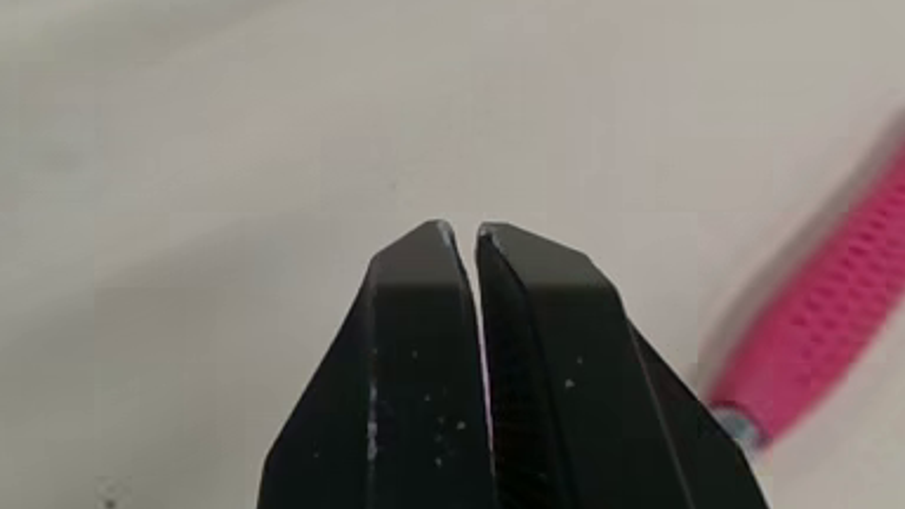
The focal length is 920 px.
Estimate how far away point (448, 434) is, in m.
0.063
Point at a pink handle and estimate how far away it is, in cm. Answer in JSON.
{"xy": [828, 314], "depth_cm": 18.3}
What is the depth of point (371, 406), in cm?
6.5
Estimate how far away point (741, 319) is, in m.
0.187
